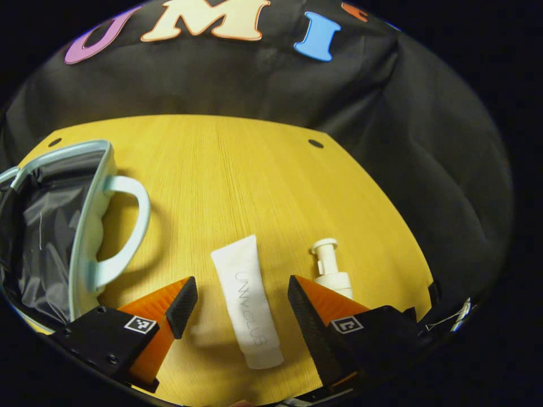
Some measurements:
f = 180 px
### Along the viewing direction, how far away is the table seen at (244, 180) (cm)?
31.8 centimetres

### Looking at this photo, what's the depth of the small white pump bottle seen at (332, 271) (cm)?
18.9 centimetres

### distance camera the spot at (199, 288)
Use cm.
16.2 centimetres

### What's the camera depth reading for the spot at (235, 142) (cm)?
41.1 centimetres

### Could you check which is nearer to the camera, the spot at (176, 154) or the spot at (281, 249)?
the spot at (281, 249)

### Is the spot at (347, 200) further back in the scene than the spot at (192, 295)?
yes

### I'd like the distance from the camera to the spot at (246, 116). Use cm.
53.4 centimetres

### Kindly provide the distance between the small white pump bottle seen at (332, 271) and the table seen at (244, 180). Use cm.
22.3 centimetres

